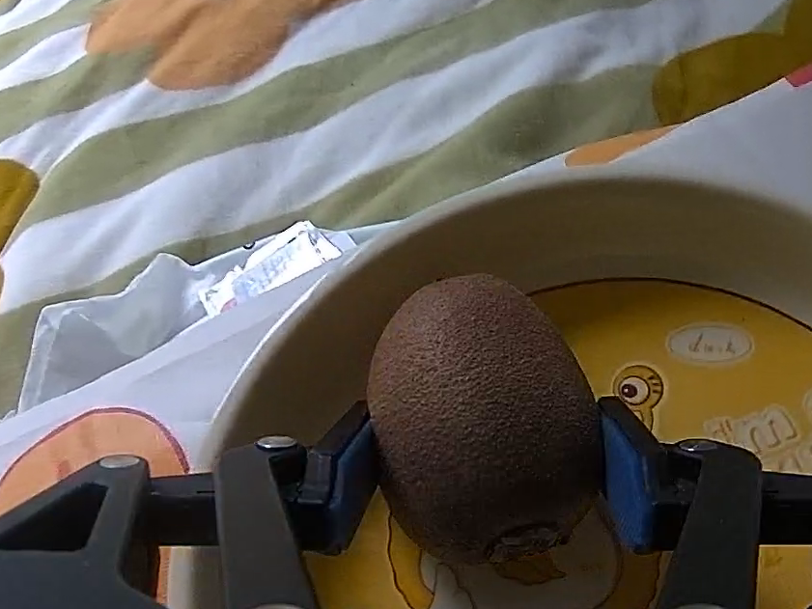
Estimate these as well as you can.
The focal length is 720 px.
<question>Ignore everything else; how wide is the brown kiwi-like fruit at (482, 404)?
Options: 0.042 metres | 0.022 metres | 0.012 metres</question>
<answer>0.042 metres</answer>
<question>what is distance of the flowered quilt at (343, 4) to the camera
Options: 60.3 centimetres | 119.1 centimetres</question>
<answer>60.3 centimetres</answer>
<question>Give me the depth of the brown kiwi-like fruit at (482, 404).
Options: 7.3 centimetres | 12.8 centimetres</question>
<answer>12.8 centimetres</answer>
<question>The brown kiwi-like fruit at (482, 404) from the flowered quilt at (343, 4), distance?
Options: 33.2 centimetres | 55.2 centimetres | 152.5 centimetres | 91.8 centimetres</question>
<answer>55.2 centimetres</answer>
